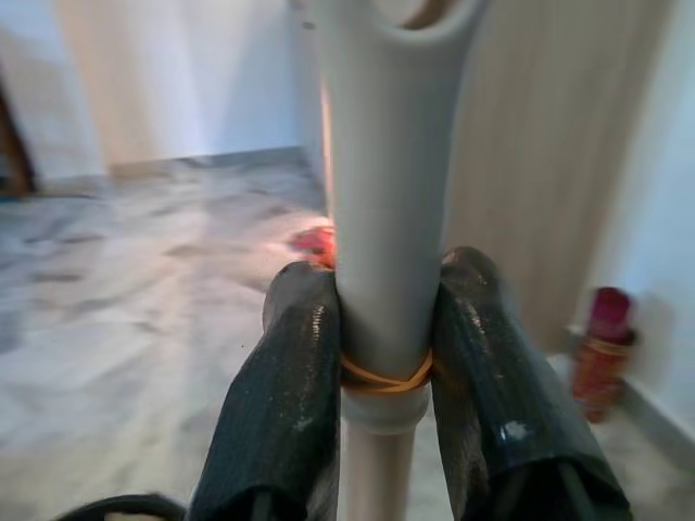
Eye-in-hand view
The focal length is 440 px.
Give me the depth of the spot at (x=135, y=418). Answer in meters. -> The estimated depth of the spot at (x=135, y=418) from the camera is 1.046 m.
How far away does the spot at (x=601, y=175) sit from the point where this was shot? Answer in meters. -> From the lens, the spot at (x=601, y=175) is about 0.902 m away.
depth from camera for the spot at (x=607, y=119)
Answer in meters. -> The estimated depth of the spot at (x=607, y=119) from the camera is 0.853 m.
Check whether the spot at (x=144, y=431) lies at a greater depth than the spot at (x=678, y=201). Answer yes or no. -> Yes
Please give distance of the spot at (x=144, y=431) from the spot at (x=678, y=201). Answer in meters. -> Between the spot at (x=144, y=431) and the spot at (x=678, y=201), the distance is 1.217 m.
How far is the spot at (x=605, y=226) from where the picture was taken? Answer in meters. -> From the lens, the spot at (x=605, y=226) is about 0.972 m away.
